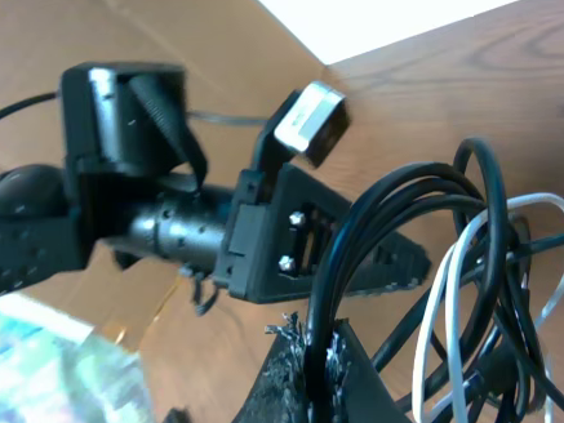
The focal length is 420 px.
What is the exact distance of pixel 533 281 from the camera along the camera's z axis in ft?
1.045

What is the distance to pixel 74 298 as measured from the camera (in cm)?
89.7

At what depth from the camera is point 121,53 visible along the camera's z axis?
858mm

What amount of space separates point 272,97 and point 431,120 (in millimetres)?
520

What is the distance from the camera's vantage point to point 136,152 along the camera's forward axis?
0.784 feet

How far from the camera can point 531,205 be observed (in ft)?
1.171

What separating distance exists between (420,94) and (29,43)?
716mm

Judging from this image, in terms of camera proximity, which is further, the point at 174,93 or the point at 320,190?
the point at 174,93

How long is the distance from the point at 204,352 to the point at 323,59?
720 millimetres

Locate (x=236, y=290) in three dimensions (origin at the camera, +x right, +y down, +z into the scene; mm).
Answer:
(-20, 36, 192)

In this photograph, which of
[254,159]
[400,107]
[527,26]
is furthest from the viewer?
[400,107]

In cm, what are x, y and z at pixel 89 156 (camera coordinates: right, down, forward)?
(-10.9, -3.1, 24.3)

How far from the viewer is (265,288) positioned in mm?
184

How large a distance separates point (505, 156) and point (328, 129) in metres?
0.255

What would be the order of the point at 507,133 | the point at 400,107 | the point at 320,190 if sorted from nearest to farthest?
the point at 320,190 → the point at 507,133 → the point at 400,107

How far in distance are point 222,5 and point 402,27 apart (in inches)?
16.03

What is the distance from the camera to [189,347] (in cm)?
74.6

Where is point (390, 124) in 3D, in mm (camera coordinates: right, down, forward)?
(166, -132, 627)

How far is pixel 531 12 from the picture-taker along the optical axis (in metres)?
0.507

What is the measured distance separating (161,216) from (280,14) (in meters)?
0.844

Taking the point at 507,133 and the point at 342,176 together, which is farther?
the point at 342,176

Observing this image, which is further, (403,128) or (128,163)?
(403,128)

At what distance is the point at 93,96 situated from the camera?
0.234 meters
